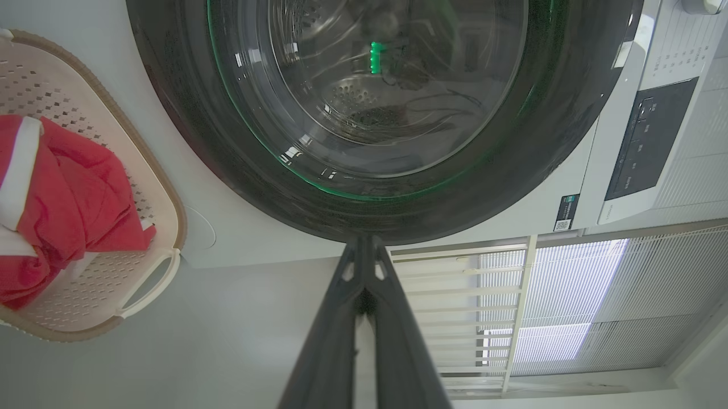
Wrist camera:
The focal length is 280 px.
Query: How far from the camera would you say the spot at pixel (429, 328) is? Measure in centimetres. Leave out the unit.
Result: 190.0
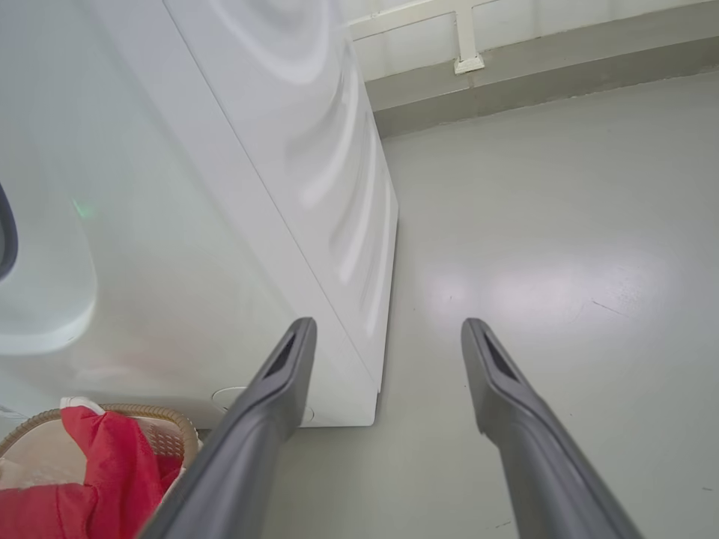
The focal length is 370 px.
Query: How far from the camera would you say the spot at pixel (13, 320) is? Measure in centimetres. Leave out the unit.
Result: 36.6
